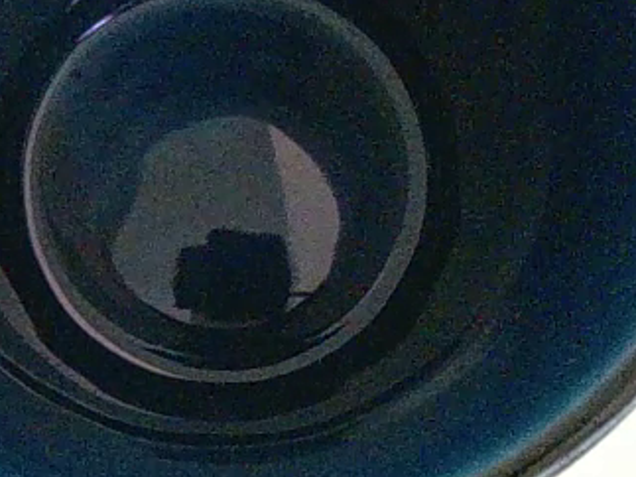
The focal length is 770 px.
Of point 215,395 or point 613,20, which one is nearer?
point 613,20

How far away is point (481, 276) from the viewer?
0.11 metres

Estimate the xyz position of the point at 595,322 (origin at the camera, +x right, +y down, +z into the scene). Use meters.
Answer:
(0.024, 0.007, 0.071)

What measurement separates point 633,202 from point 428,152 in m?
0.05

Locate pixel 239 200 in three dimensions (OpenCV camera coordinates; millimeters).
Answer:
(-14, -7, 138)

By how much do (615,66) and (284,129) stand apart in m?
0.06

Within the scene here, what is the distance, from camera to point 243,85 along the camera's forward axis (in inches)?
5.31

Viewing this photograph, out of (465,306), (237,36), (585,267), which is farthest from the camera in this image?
(237,36)

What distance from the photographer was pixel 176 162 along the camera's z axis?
136 mm

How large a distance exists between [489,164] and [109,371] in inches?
2.51

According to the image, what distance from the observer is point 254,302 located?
0.447ft

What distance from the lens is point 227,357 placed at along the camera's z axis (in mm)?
131

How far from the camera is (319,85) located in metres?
0.13

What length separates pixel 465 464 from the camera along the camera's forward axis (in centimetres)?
6.0

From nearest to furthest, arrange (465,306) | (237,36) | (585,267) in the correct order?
(585,267) → (465,306) → (237,36)

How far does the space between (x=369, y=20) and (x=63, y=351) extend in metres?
0.07

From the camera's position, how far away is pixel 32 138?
0.12m

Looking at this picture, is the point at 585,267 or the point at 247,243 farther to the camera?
the point at 247,243

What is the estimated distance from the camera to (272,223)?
5.42 inches

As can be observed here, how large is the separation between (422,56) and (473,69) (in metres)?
0.01

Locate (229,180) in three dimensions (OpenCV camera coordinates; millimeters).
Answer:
(-16, -10, 138)

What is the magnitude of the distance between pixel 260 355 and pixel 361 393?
23mm

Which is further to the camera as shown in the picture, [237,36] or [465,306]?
[237,36]
